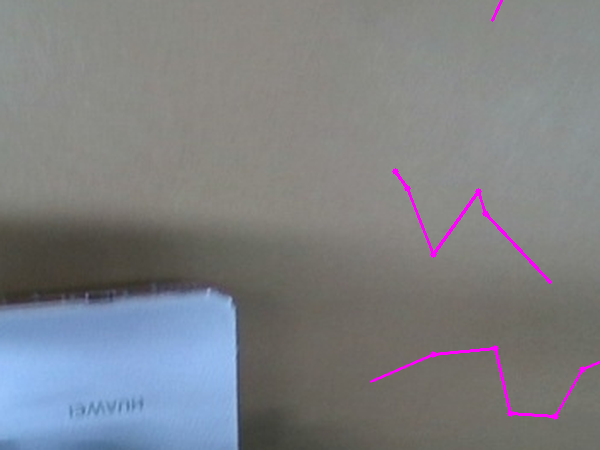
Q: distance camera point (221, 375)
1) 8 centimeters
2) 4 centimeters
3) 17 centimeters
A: 3) 17 centimeters
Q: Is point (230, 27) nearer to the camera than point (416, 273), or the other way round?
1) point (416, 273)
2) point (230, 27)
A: 2) point (230, 27)
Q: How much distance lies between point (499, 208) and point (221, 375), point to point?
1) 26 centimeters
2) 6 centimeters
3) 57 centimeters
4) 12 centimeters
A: 4) 12 centimeters
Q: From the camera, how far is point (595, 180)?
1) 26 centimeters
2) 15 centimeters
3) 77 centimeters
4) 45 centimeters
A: 1) 26 centimeters
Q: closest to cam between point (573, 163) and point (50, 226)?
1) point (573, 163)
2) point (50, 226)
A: 2) point (50, 226)
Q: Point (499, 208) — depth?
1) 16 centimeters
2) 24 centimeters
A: 2) 24 centimeters
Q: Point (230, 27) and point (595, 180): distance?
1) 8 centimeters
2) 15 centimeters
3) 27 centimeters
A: 2) 15 centimeters
